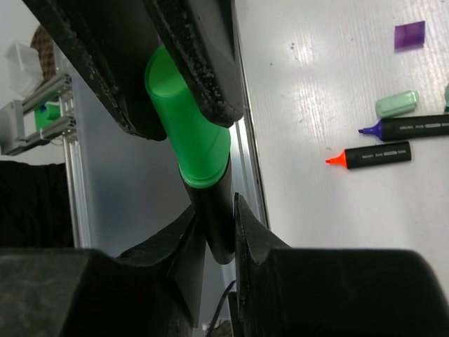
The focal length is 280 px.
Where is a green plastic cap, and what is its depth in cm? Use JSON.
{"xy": [200, 142], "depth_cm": 7.4}
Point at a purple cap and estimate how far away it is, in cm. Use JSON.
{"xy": [409, 35], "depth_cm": 32.2}
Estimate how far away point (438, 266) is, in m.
0.321
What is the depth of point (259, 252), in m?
0.075
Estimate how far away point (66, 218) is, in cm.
84.5
